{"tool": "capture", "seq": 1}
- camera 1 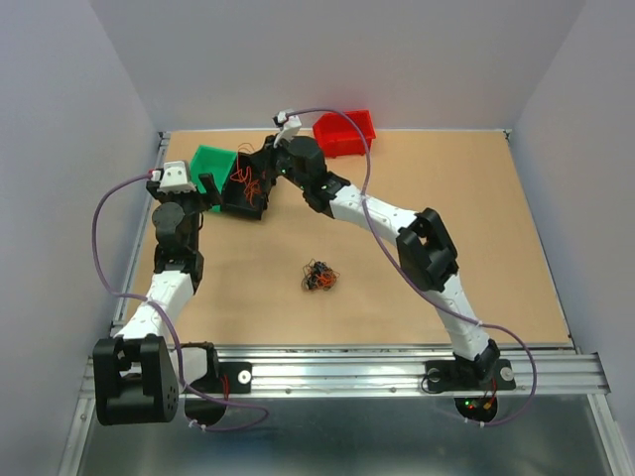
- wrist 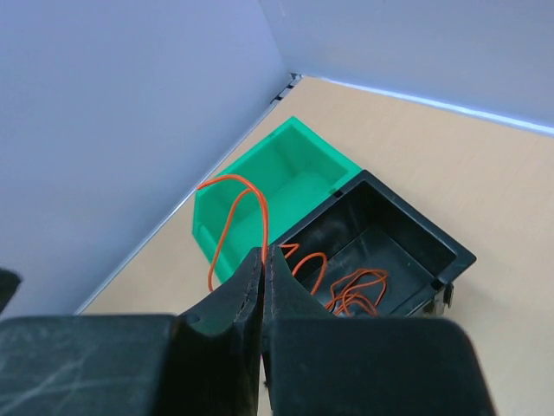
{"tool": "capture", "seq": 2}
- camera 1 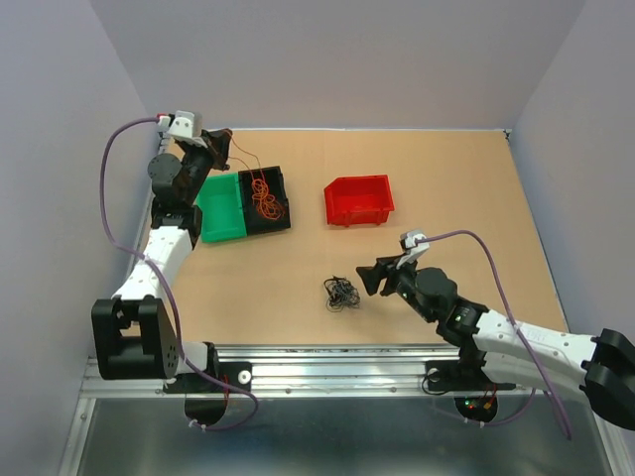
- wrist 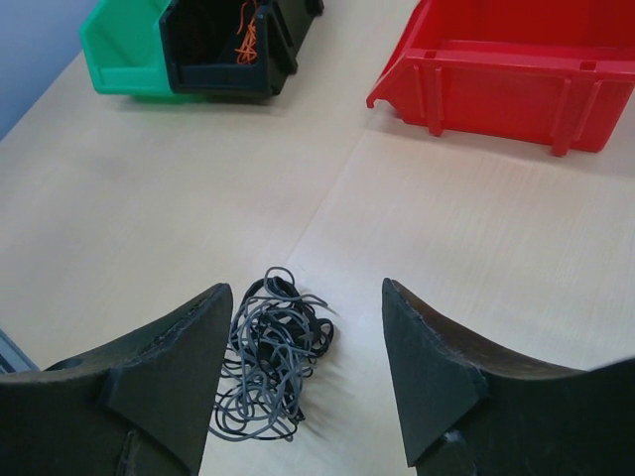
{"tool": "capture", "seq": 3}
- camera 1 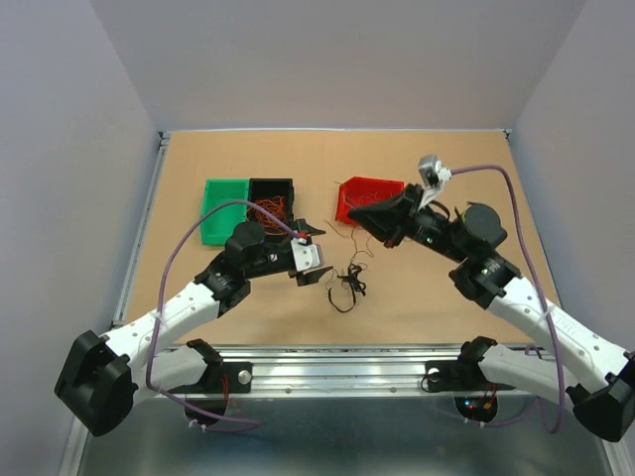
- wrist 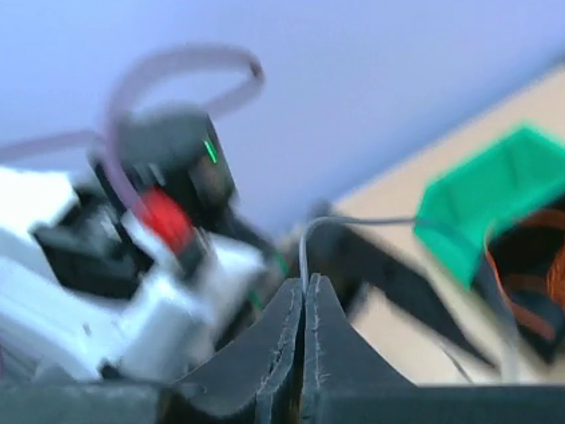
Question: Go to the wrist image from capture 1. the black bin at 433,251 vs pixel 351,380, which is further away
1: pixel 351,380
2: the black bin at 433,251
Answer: 2

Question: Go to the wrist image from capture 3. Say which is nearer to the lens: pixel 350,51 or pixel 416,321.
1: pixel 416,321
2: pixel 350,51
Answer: 1

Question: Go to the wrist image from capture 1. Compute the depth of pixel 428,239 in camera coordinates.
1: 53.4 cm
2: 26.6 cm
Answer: 2

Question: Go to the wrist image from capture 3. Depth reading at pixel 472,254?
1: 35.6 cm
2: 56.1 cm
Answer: 2

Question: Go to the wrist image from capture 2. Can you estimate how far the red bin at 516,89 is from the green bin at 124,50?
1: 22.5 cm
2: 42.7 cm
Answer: 2

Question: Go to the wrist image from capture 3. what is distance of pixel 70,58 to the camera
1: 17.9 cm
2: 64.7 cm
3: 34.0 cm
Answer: 2

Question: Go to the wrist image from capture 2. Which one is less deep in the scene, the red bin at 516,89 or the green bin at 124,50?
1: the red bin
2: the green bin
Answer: 1

